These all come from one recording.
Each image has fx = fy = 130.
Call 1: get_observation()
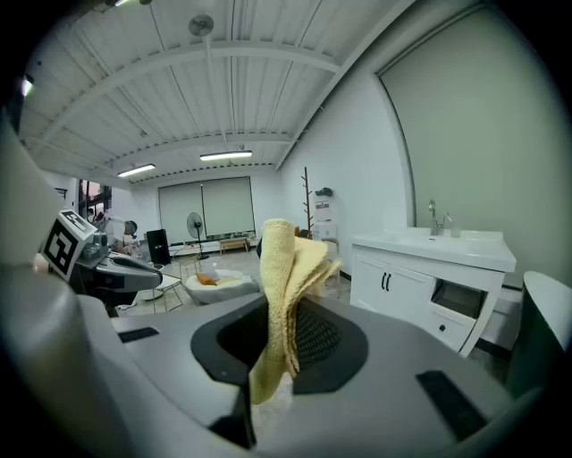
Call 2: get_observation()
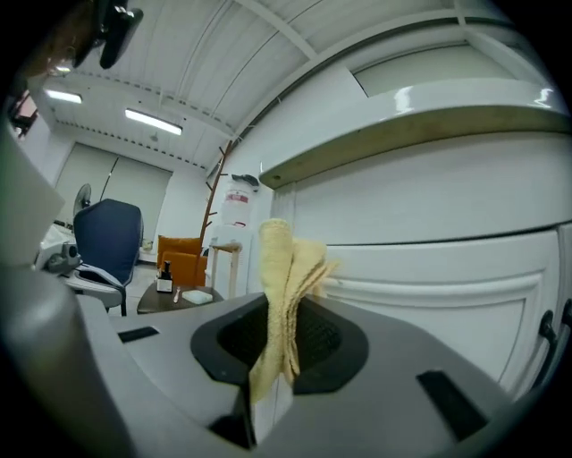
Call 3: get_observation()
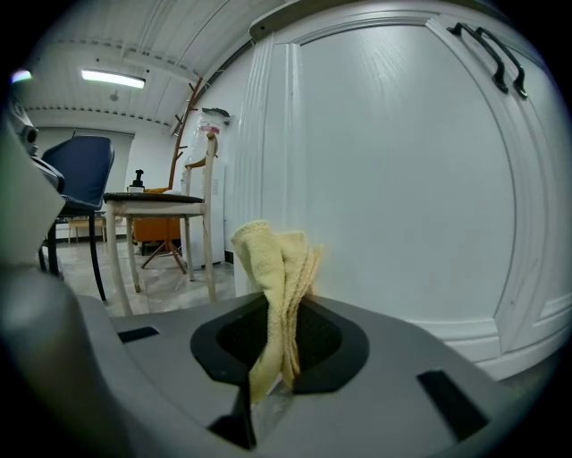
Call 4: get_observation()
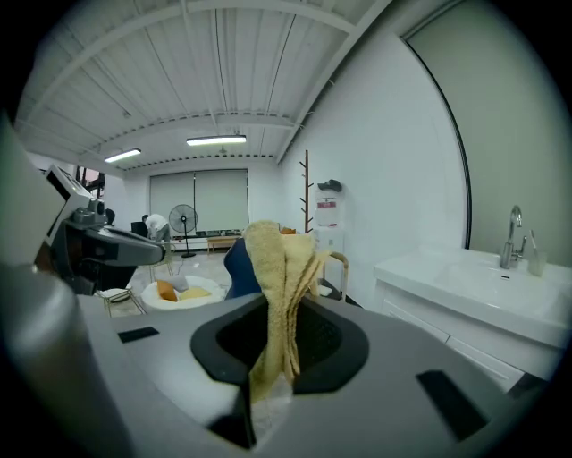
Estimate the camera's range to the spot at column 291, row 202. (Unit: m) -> 3.32 m
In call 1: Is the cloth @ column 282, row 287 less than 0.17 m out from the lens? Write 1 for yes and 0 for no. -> 1
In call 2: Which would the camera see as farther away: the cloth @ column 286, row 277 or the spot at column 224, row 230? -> The spot at column 224, row 230
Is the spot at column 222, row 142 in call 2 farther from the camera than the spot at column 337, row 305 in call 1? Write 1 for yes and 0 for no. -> 1
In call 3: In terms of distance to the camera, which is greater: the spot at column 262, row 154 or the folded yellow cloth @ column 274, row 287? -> The spot at column 262, row 154
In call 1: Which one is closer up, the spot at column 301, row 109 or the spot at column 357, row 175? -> The spot at column 357, row 175
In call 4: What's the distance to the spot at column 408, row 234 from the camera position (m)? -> 0.74 m
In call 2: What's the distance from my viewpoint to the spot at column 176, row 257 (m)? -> 1.27 m
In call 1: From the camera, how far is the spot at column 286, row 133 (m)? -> 2.91 m
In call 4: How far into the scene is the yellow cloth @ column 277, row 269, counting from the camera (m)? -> 0.10 m
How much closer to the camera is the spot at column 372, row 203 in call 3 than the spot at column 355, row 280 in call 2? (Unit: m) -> 0.02 m
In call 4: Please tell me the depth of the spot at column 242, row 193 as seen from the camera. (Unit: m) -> 4.05 m
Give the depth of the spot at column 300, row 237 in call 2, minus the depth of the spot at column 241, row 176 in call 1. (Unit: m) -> -4.15 m
